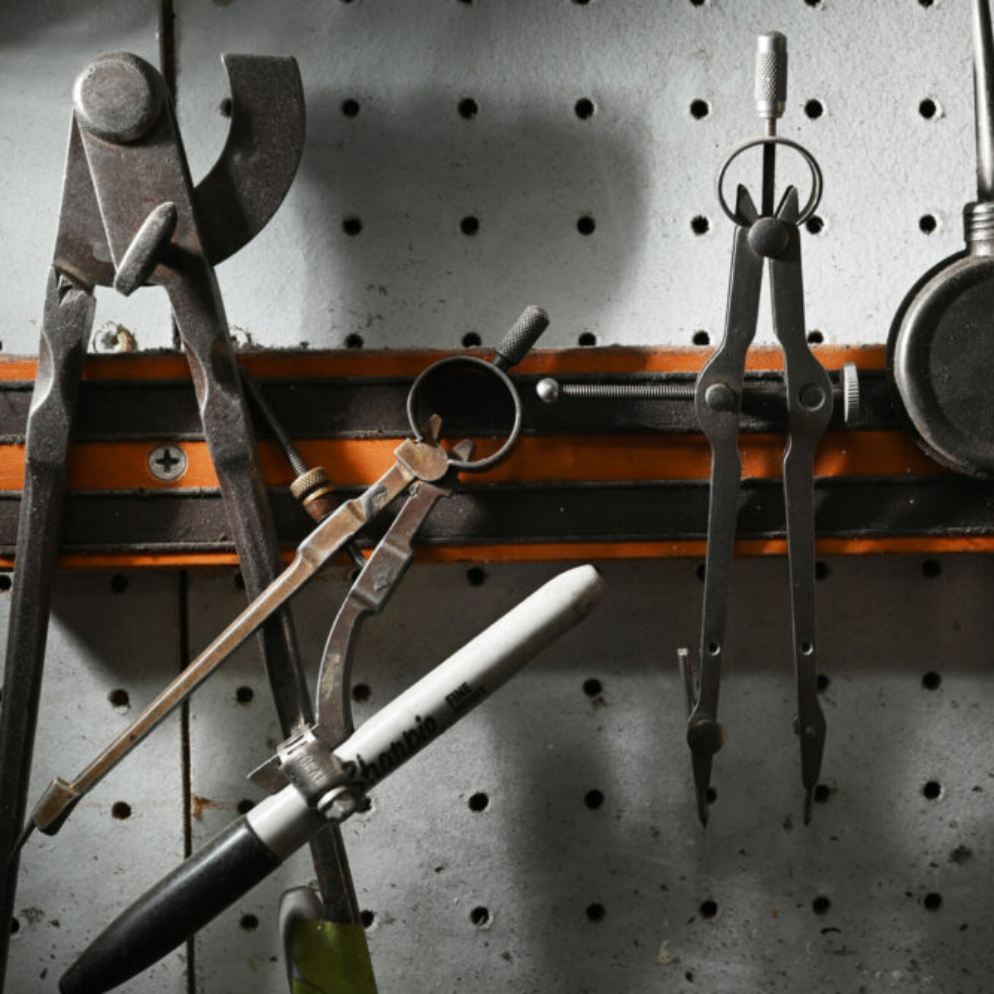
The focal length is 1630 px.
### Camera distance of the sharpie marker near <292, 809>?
31.9 cm

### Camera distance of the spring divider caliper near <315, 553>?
34.8 cm

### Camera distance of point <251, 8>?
39.0 cm

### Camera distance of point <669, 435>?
36.7 cm

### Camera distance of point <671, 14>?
39.8 cm

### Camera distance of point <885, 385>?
36.9 cm

